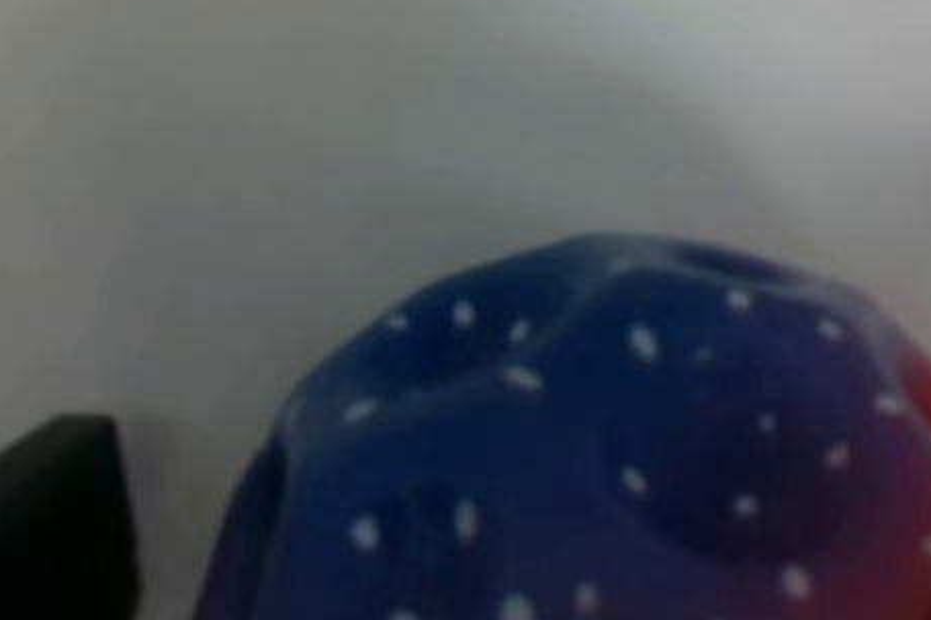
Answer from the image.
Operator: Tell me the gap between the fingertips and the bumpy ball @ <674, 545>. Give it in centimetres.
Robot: 3.4
